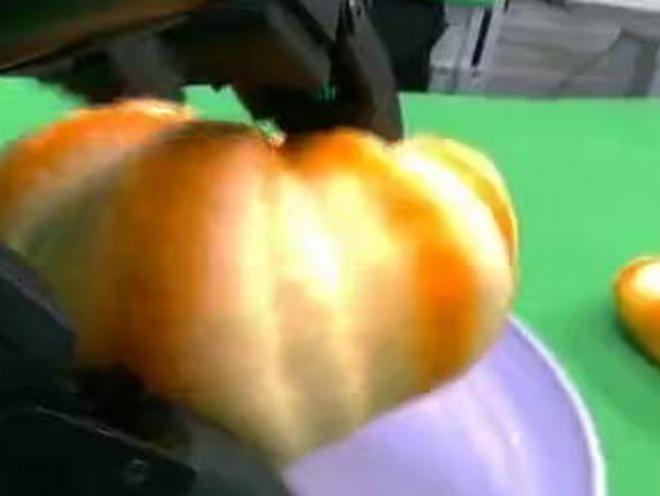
**From this vantage point, how far off is the spot at x=502, y=0? A rough figure will do.**
90 cm

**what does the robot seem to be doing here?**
picking up or placing a bread-like item

**Of the spot at x=2, y=332 and the bread at x=282, y=262, which is a longer way from the camera?**
the bread at x=282, y=262

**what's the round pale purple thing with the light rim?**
a plate

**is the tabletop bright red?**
no, the tabletop is green.

**In the actual world, the spot at x=639, y=276 is how far from the spot at x=587, y=179? A rough figure will do.**
18 cm

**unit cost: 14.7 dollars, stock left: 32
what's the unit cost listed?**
the unit cost is 14.7 dollars.

